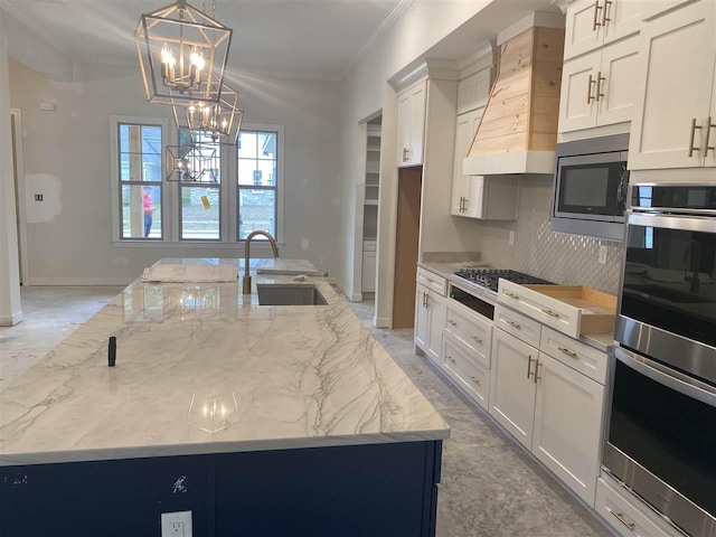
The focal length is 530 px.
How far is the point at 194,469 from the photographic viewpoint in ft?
4.15

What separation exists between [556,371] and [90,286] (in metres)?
6.94

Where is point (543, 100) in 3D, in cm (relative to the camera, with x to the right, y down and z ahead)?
(110, -100, 312)

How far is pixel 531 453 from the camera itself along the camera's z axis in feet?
9.32

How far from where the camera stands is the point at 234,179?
779cm

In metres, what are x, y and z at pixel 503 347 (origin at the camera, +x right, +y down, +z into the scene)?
(0.87, 0.47, 3.15)

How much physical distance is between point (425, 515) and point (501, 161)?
240cm

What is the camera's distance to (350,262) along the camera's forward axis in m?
7.34

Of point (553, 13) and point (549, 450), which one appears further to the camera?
point (553, 13)

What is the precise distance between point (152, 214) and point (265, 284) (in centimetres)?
525

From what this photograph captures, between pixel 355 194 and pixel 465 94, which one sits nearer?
pixel 465 94

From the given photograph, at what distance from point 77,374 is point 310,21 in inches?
186

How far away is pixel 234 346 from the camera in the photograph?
1.94 m

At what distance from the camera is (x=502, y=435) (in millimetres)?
3266

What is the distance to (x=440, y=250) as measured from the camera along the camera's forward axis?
4715 mm

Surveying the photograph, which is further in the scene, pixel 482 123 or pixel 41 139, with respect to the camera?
pixel 41 139

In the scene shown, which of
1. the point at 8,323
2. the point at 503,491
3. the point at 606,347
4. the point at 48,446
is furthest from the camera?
the point at 8,323

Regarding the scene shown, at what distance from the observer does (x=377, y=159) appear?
7266mm

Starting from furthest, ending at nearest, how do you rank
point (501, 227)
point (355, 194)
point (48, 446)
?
point (355, 194)
point (501, 227)
point (48, 446)

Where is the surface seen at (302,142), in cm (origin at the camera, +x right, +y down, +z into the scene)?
(-83, -188, 790)

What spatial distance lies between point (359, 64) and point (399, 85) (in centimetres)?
161

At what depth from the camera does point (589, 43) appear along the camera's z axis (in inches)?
102

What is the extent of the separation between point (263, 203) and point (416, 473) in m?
6.94
